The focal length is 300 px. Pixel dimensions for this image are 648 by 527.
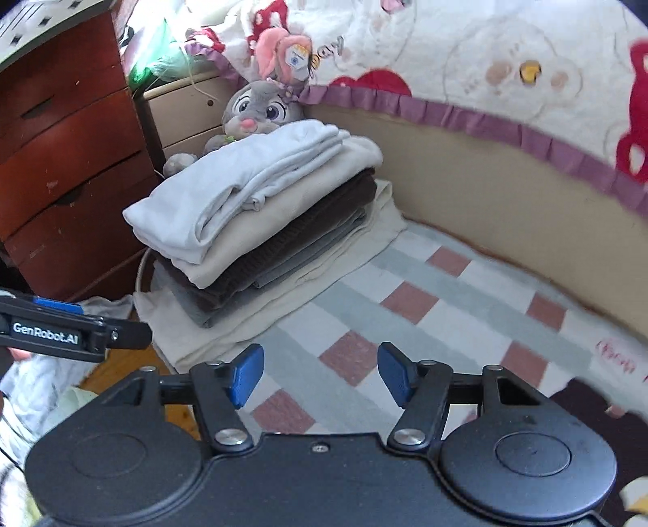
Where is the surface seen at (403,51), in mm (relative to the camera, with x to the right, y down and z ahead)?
(152, -416, 412)

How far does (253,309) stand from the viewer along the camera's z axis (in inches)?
17.34

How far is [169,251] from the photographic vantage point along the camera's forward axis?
1.185 ft

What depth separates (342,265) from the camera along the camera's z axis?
0.538 metres

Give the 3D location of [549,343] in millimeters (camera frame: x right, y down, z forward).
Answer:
(365, 102, 364)

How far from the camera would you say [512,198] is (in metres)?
0.415

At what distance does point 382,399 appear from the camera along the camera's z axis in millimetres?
339

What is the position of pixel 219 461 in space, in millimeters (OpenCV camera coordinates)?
(-20, 35, 48)

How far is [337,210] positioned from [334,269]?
0.110m

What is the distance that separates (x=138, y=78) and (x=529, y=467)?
0.917 meters

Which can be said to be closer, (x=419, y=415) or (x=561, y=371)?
(x=419, y=415)

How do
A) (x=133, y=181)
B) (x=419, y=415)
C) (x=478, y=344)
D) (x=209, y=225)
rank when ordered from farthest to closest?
(x=133, y=181) > (x=478, y=344) > (x=209, y=225) > (x=419, y=415)

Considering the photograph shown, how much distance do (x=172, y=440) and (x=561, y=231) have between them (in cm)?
53.6

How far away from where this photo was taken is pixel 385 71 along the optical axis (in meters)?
0.466

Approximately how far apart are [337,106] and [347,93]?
0.060 meters

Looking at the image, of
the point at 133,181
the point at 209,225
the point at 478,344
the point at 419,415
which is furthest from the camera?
the point at 133,181

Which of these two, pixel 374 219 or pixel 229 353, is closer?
pixel 229 353

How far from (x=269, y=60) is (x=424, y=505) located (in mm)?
853

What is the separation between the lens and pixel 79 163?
39.6 cm

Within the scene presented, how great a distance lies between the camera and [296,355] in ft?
1.356

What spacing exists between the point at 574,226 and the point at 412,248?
1.062ft

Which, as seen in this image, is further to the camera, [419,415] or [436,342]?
[436,342]

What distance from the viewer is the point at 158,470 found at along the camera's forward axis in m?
0.041
